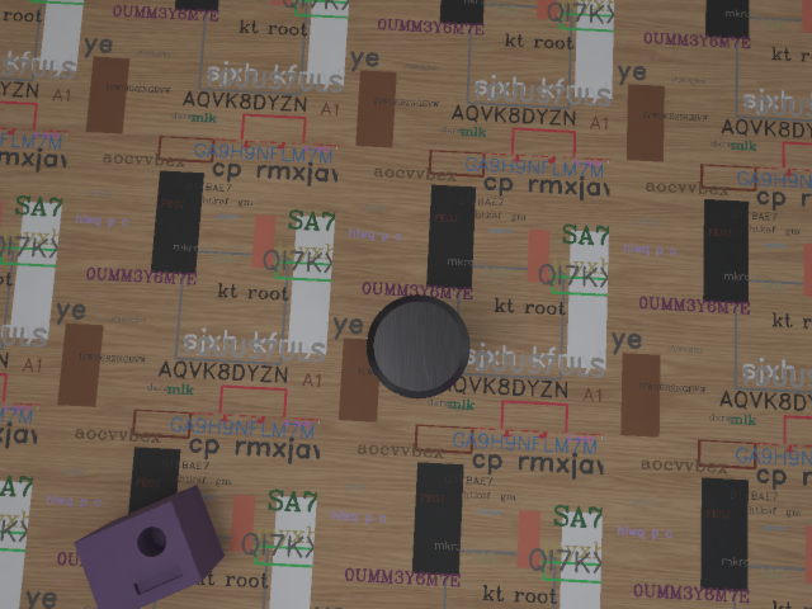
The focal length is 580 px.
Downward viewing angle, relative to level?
85 deg.
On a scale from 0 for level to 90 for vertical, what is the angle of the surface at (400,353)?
0 deg.
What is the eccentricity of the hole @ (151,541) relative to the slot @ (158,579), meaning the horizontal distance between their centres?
1 inch.
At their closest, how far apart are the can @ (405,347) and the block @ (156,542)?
6 inches.
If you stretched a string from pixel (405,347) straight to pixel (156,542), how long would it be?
9 inches.
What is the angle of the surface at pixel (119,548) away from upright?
90 deg.
